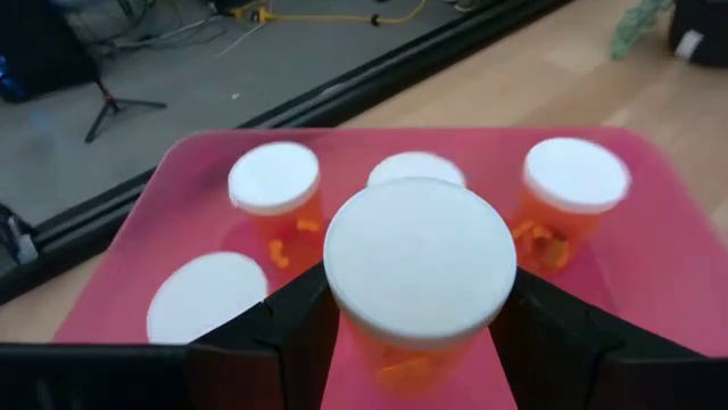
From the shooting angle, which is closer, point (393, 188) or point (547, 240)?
point (393, 188)

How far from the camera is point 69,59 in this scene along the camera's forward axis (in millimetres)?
1896

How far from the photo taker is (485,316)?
2.96 inches

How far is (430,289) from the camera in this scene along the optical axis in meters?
0.079

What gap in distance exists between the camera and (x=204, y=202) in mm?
250

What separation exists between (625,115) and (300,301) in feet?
1.093

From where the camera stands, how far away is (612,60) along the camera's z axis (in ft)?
1.171

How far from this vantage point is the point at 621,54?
14.05 inches

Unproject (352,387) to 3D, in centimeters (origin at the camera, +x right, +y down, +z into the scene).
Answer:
(-0.7, 8.3, 17.2)

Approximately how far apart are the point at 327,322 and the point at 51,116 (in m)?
2.342

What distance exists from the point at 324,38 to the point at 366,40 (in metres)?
0.255

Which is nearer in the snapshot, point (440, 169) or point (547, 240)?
point (440, 169)

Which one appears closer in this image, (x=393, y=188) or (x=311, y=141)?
(x=393, y=188)

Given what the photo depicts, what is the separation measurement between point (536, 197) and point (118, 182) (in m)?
1.671

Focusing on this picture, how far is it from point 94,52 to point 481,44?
2.521 metres

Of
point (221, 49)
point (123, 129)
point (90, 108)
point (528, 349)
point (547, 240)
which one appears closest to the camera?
point (528, 349)

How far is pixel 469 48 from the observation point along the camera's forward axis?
0.374 metres

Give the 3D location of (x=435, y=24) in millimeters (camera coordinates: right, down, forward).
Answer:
(404, -1103, 2194)

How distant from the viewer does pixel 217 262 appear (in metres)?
0.147

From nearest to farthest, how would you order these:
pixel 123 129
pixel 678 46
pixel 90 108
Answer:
pixel 678 46
pixel 123 129
pixel 90 108

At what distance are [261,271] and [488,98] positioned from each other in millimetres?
263

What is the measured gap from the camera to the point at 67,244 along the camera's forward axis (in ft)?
0.743

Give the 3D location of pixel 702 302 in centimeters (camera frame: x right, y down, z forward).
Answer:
(17.7, 4.9, 19.3)
